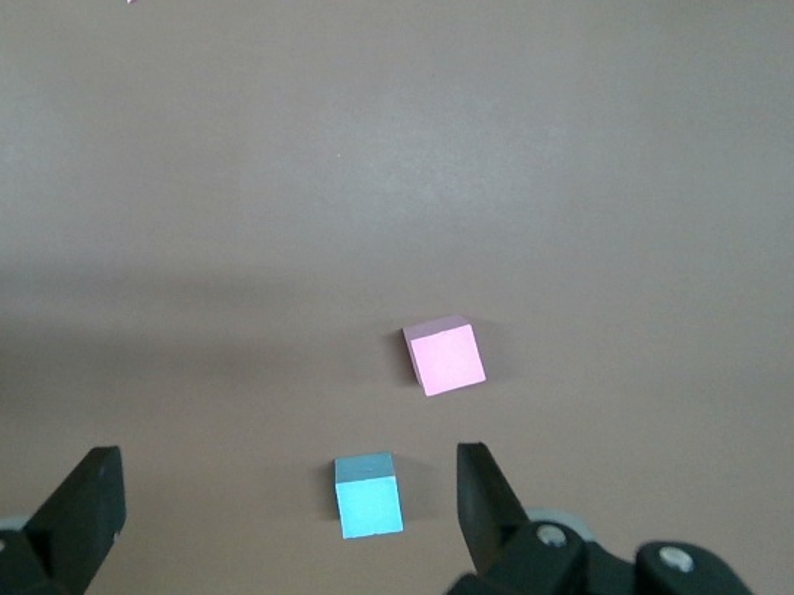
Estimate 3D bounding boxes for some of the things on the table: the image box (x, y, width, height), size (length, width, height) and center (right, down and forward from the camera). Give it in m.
1. light blue cube: [335, 453, 69, 86]; [0.070, 0.062, 0.052]; [-0.033, 0.203, 0.619] m

